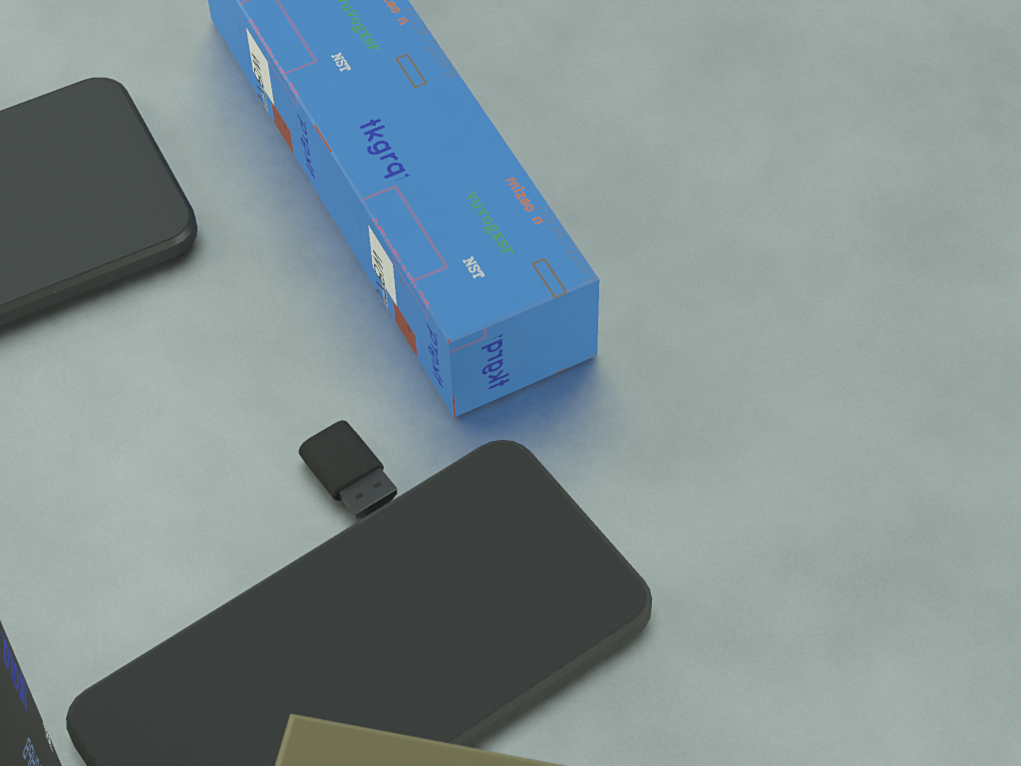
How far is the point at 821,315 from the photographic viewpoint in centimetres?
66.2

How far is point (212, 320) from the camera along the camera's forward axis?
665 millimetres

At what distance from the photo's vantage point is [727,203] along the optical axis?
2.255 ft

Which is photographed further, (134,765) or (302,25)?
(302,25)

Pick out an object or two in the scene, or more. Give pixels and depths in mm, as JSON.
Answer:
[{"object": "plug", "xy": [348, 469], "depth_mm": 624}]

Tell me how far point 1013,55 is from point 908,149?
5.5cm

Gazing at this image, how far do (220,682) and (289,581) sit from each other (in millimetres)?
35

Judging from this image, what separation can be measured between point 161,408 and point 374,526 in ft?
0.261

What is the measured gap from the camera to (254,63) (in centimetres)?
70.0

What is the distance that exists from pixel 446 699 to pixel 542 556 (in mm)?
51

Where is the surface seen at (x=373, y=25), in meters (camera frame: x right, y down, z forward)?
(-0.042, -0.110, 0.681)

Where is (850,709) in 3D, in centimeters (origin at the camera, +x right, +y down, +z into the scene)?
(9.0, 8.7, 58.8)

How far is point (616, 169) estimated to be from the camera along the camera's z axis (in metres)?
0.696

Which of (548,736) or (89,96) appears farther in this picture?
(89,96)

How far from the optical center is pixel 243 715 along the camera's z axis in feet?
1.904

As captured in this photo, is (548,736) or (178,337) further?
(178,337)

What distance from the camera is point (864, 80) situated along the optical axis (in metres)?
0.716

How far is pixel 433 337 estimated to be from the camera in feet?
2.055
